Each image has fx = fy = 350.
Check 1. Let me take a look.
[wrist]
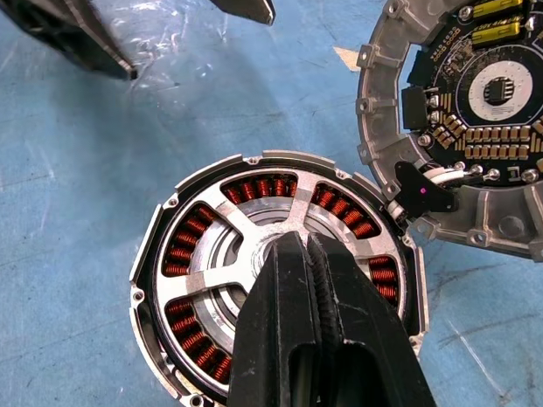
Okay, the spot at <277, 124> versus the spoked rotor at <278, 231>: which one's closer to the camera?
The spoked rotor at <278, 231>.
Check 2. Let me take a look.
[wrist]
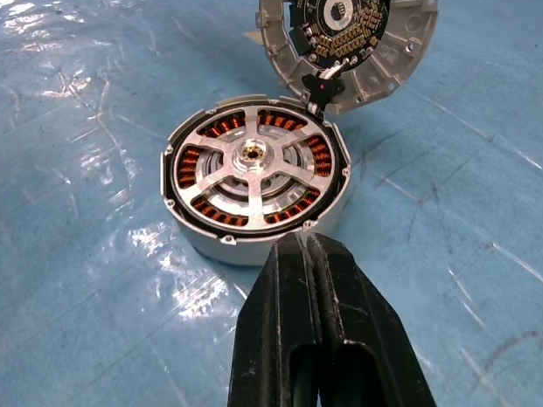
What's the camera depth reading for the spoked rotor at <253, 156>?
176 millimetres.
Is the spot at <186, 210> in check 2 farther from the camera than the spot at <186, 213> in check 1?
Yes.
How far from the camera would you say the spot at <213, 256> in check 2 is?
167 millimetres.
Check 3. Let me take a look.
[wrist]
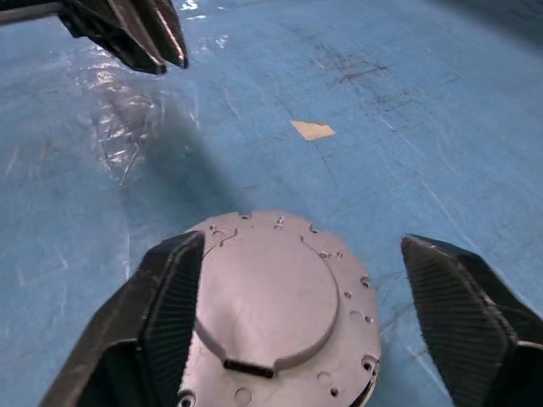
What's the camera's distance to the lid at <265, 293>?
128 millimetres.
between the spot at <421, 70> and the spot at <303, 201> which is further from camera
The spot at <421, 70>.
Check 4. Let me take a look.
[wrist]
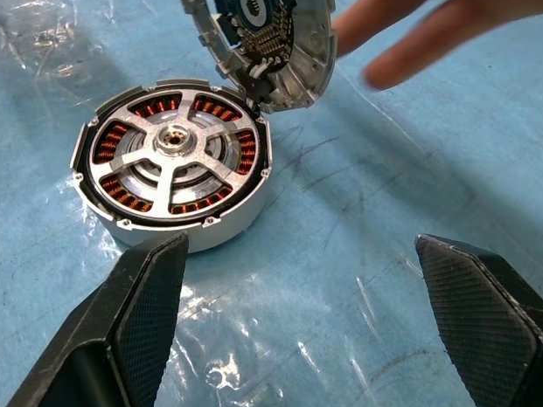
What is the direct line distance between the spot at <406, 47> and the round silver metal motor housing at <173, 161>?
107 millimetres.
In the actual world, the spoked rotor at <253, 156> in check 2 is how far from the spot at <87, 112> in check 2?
157 millimetres.
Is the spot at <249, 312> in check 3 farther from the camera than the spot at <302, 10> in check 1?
No.
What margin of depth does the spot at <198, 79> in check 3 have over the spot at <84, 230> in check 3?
107 millimetres.
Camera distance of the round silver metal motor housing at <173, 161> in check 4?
158 millimetres.
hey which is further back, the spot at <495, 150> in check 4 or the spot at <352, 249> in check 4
The spot at <495, 150> in check 4.
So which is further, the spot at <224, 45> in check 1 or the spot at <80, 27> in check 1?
The spot at <224, 45> in check 1.
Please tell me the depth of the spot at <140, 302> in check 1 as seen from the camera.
100 millimetres.
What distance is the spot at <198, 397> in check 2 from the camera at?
146 millimetres.
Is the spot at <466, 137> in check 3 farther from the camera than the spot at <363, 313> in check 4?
Yes.
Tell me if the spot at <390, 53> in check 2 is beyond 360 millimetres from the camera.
No.
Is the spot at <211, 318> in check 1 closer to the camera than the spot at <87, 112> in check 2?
Yes.
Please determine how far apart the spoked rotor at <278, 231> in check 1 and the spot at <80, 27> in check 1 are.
86 millimetres.
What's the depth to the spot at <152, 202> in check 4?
153 millimetres.
